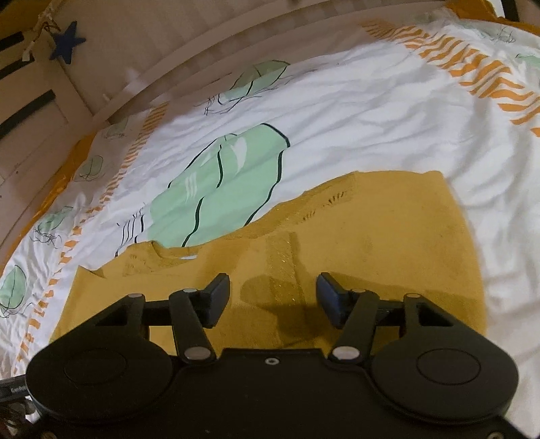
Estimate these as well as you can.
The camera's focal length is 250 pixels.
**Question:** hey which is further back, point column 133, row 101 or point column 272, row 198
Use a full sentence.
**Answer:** Between point column 272, row 198 and point column 133, row 101, the one that lies farther from the camera is point column 133, row 101.

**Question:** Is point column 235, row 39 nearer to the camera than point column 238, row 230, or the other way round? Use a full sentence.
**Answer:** In this photo, of point column 238, row 230 and point column 235, row 39, the one closer to the camera is point column 238, row 230.

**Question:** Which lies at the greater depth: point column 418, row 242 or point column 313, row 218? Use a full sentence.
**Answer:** In terms of distance to the camera, between point column 418, row 242 and point column 313, row 218 the larger belongs to point column 313, row 218.

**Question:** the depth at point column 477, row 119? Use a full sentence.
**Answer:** The camera is separated from point column 477, row 119 by 18.4 cm.

